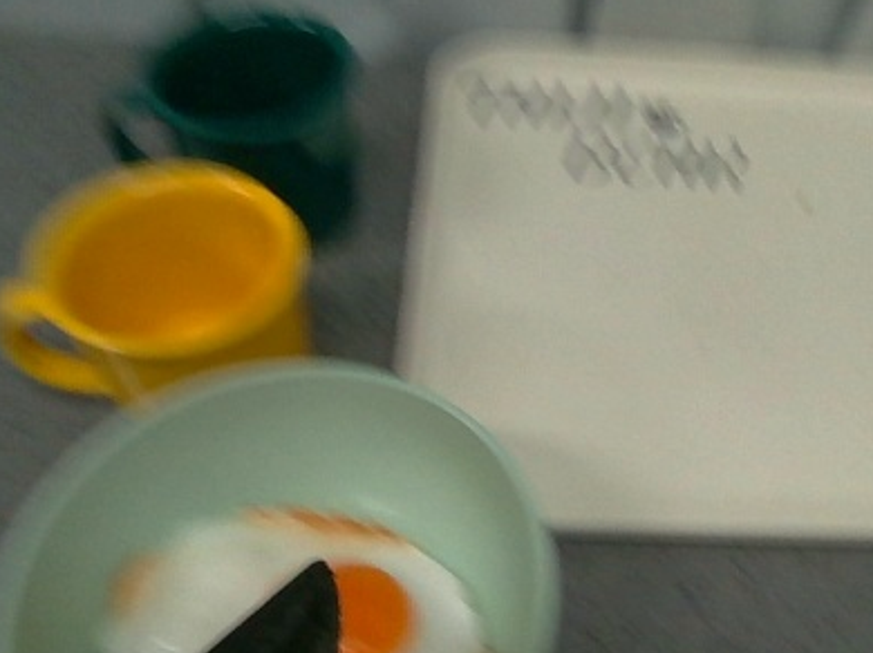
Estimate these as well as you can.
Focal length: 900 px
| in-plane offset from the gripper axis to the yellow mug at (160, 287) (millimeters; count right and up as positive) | [-140, -39] |
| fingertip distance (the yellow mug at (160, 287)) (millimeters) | 249 |
